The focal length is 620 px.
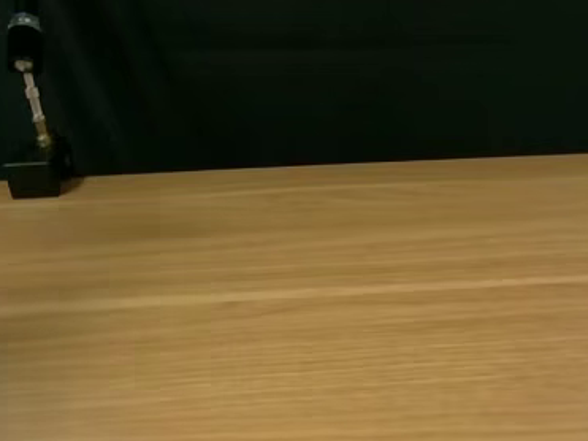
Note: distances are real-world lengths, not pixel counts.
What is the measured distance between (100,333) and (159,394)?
7.5 cm

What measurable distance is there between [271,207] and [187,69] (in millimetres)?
240

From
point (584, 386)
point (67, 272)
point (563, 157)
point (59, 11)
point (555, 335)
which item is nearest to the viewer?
point (584, 386)

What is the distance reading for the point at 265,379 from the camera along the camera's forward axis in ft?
1.124

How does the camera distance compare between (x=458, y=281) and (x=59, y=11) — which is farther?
(x=59, y=11)

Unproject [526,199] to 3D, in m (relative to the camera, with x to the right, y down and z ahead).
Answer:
(0.202, -0.018, 0.534)

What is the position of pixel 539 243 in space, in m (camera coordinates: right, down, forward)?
(0.188, 0.018, 0.467)

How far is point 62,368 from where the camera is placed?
358mm

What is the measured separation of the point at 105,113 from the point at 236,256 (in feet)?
1.108

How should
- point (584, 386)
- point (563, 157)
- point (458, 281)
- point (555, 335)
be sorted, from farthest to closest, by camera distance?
point (563, 157) > point (458, 281) > point (555, 335) > point (584, 386)

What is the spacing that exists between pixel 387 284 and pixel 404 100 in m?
0.345

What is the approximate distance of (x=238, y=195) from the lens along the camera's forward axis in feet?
1.858

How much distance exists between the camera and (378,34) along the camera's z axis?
0.679 metres

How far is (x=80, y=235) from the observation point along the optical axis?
0.510 m

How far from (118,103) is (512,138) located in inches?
18.14

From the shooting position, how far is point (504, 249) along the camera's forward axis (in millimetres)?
459

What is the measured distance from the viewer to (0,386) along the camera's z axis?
34.8cm

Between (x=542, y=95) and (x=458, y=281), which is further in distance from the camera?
(x=542, y=95)

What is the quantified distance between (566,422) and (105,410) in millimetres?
241

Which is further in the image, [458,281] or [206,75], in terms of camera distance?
[206,75]

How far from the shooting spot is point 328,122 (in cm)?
72.4

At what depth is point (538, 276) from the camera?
1.394ft

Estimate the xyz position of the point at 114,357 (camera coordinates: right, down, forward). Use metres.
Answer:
(-0.107, 0.082, 0.365)
